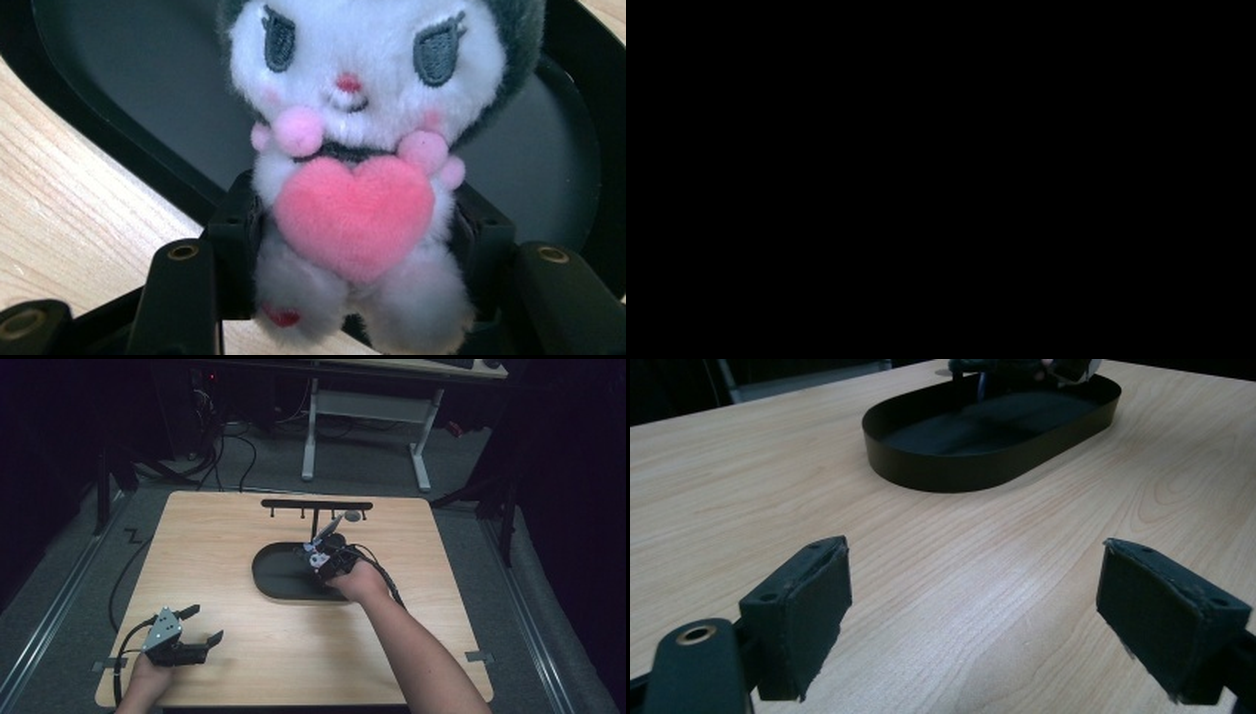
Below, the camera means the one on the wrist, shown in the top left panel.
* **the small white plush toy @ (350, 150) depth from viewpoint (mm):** 75
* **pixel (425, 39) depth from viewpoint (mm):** 66
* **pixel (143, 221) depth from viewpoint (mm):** 160
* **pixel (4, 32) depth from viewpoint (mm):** 136
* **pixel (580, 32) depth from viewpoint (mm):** 136
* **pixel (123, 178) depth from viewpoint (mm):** 160
